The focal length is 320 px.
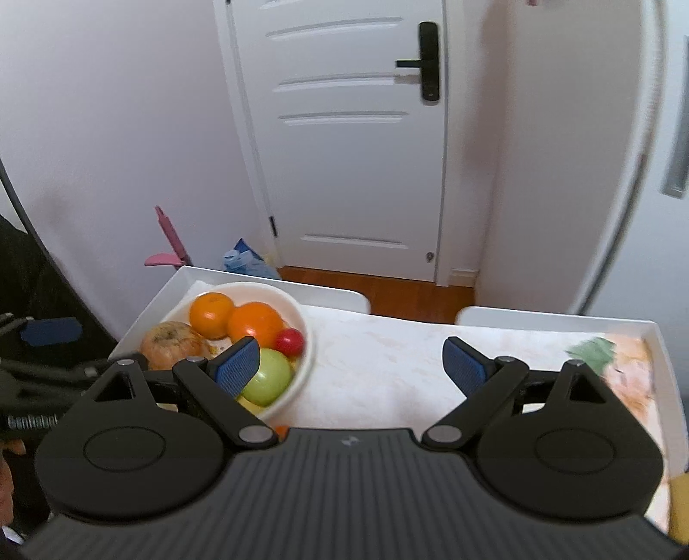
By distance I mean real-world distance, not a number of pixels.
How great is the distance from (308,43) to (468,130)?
0.633m

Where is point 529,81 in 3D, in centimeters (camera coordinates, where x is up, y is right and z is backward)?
(42.8, 41.4, -56.2)

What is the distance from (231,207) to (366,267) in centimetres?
67.9

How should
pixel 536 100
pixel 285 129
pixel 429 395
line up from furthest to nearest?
pixel 285 129, pixel 536 100, pixel 429 395

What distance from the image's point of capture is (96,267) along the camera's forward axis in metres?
0.657

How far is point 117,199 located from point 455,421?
0.951m

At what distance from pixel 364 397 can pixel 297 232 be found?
125.6 cm

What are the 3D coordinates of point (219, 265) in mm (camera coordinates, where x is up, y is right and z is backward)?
(8, -527, -1224)

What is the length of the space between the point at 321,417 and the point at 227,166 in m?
1.145

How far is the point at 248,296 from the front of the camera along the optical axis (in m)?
0.386

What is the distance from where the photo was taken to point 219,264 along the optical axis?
1.224m

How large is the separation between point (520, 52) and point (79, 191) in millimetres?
1163

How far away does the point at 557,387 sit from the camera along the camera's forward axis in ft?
0.226

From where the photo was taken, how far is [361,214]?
1336mm

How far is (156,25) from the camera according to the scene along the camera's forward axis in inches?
24.88

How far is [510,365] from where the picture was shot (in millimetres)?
85

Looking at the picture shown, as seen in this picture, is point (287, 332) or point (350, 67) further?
point (350, 67)

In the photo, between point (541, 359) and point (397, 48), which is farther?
point (397, 48)

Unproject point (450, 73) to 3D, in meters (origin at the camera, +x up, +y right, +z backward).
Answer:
(0.625, 0.325, -0.863)

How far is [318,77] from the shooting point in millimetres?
992

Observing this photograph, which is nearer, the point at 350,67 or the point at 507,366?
the point at 507,366

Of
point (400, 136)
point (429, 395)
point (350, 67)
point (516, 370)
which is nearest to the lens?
point (516, 370)

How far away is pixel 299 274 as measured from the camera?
1.613 metres
